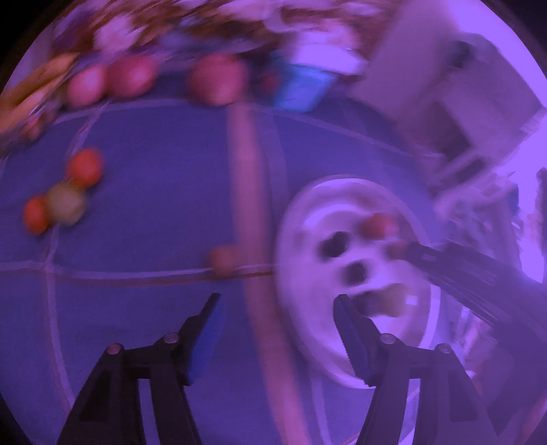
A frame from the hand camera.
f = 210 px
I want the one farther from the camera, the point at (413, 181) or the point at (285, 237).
I'd go with the point at (413, 181).
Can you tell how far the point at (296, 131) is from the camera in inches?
About 10.6 inches.
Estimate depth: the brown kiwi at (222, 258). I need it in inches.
I'd say 6.1 inches.
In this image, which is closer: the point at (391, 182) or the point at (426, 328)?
It looks like the point at (426, 328) is nearer.
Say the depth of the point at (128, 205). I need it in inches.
About 6.1 inches from the camera.
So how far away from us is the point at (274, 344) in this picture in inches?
6.5 inches, roughly.
